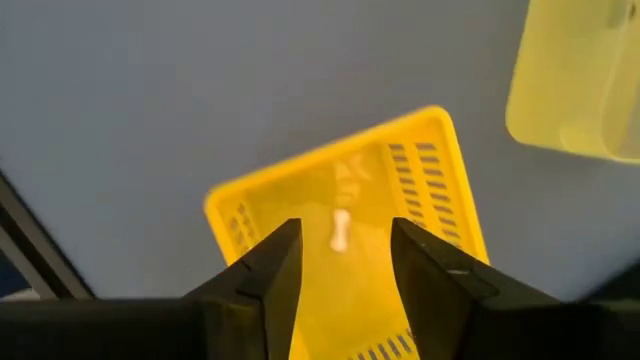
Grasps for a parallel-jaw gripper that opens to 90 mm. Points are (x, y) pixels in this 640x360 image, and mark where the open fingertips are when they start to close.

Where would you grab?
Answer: [[309, 119], [327, 173]]

